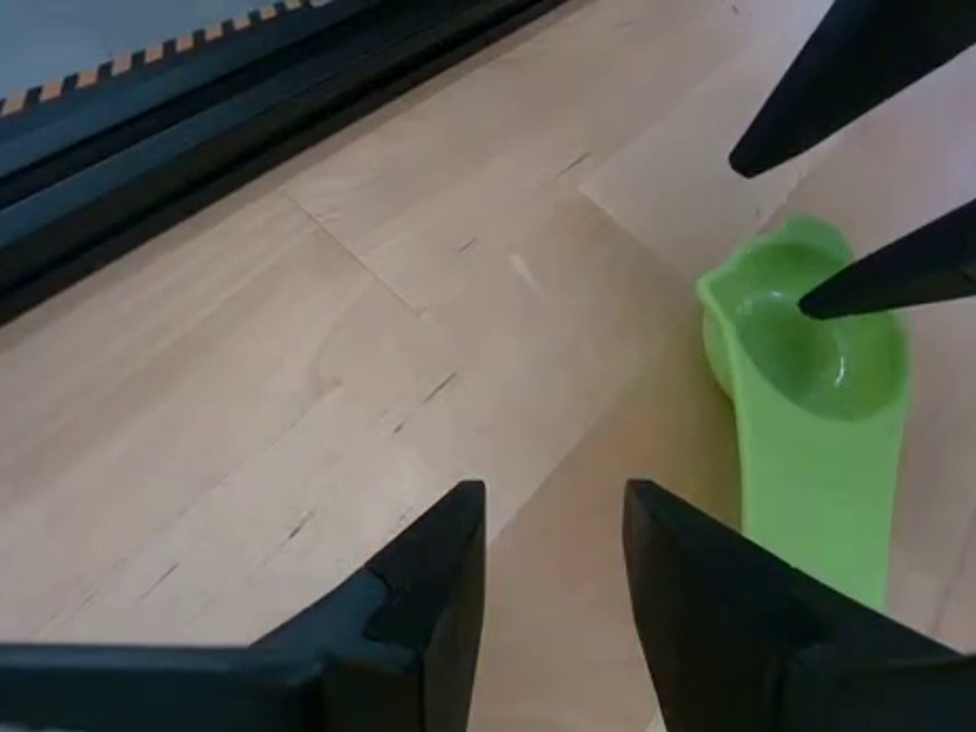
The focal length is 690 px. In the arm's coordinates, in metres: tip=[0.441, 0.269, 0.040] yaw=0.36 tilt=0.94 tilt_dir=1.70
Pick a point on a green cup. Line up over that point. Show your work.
Green cup: at (812, 376)
Where the gripper would land: (486, 569)
Error right in the picture: about 0.083 m
Error up in the picture: about 0.054 m
Picture right, in the arm's axes = (cos(yaw), sin(yaw)) = (cos(0.36), sin(0.36)) = (0.936, 0.352)
Picture up, in the arm's axes = (-sin(yaw), cos(yaw)) = (-0.352, 0.936)
Move = error right * picture right + error up * picture up = 0.083 * (0.936, 0.352) + 0.054 * (-0.352, 0.936) = (0.059, 0.080) m
Goal = tip + move = (0.441, 0.269) + (0.059, 0.080) = (0.500, 0.349) m
Length of the move = sqrt(0.059^2 + 0.080^2) = 0.099 m
Already lined up (within 0.02 m)? 0.099 >= 0.02, so no
